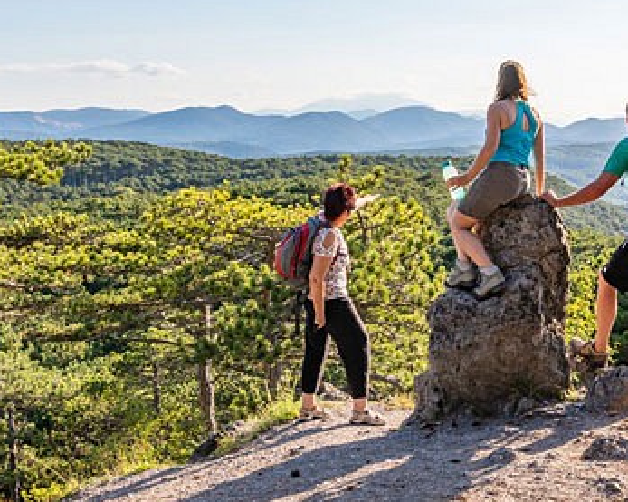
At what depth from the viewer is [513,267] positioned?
20.8 feet

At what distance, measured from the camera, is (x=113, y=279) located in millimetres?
18194

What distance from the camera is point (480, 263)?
623 centimetres

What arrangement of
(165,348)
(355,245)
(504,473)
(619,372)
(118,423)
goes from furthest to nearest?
(118,423) > (165,348) > (355,245) > (619,372) > (504,473)

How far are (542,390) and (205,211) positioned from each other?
1056 centimetres

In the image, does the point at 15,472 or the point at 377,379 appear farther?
the point at 15,472

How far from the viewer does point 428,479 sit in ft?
17.0

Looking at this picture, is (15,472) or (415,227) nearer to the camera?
(415,227)

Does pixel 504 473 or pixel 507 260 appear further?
pixel 507 260

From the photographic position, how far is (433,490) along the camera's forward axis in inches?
196

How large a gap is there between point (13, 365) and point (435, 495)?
28710mm

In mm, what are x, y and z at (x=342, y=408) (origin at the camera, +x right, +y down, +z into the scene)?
(273, 1418, 8021)

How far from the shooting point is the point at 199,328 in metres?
16.9

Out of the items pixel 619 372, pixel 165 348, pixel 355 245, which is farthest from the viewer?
pixel 165 348

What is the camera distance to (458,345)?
248 inches

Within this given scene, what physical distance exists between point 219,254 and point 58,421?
1730 centimetres

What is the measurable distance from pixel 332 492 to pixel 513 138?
2.61 meters

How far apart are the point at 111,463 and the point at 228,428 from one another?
19.6 m

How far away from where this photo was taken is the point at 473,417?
6348 mm

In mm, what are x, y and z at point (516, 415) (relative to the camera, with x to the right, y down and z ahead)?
(1450, 1165, 6224)

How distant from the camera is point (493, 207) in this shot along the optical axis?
609 cm

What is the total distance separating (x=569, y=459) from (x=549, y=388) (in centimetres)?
118

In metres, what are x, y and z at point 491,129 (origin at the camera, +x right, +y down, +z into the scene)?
(1.21, -0.82, 5.77)
